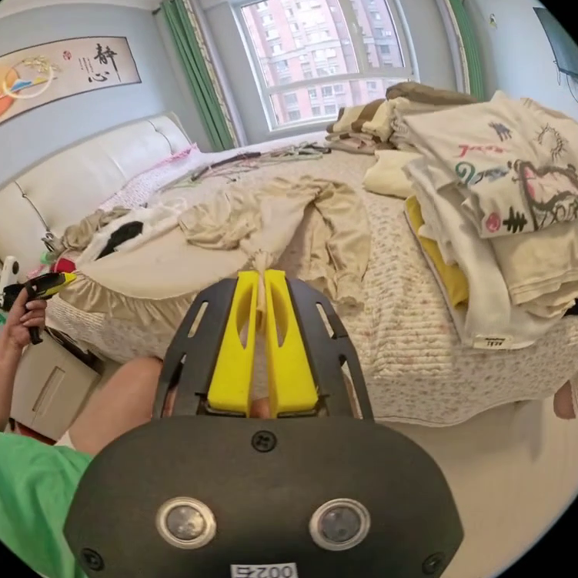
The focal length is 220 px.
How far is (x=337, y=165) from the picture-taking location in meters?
0.921

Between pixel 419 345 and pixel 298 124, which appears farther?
pixel 298 124

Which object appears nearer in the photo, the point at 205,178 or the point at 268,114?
the point at 205,178

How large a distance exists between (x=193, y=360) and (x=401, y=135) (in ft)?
3.700

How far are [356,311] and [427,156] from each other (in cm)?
30.9

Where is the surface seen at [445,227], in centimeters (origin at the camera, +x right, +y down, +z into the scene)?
(24.6, -9.0, 28.3)

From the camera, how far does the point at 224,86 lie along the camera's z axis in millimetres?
1918

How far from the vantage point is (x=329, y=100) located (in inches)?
87.63

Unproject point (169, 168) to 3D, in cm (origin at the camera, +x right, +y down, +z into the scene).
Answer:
(-112.0, -115.0, 166.9)

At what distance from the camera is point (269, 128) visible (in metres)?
2.514

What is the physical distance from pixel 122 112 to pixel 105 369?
239.5cm

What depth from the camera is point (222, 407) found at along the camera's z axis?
5.9 cm

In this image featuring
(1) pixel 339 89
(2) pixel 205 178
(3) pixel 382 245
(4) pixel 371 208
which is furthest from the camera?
(1) pixel 339 89

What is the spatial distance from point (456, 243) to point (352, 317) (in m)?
0.196

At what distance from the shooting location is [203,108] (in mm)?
2141

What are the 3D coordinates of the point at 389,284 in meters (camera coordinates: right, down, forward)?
(0.179, -0.007, 0.369)

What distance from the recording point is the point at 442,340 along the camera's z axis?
290mm

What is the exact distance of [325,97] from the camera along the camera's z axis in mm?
2199

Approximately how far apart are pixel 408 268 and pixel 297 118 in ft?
10.361

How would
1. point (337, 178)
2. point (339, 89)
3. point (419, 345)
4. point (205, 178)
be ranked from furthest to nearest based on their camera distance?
1. point (339, 89)
2. point (205, 178)
3. point (337, 178)
4. point (419, 345)

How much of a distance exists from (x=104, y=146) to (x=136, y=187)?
0.506 metres

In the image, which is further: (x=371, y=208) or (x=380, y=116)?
(x=380, y=116)

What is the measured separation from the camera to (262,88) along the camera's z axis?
2132mm
